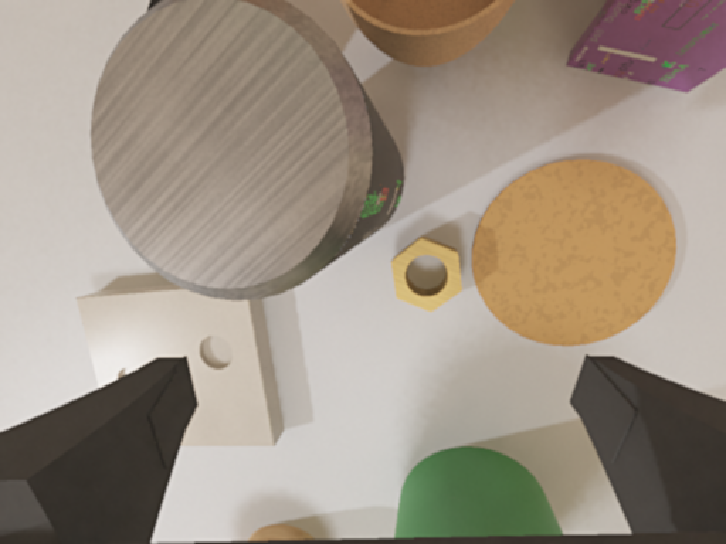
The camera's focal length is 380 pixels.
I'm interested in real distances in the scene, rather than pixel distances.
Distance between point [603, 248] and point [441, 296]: 7.9 cm
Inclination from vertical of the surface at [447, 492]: 2°
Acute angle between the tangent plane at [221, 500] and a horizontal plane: 0°
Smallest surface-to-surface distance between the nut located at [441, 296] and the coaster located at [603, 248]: 0.7 cm
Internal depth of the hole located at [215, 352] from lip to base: 0.4 cm
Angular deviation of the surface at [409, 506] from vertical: 3°
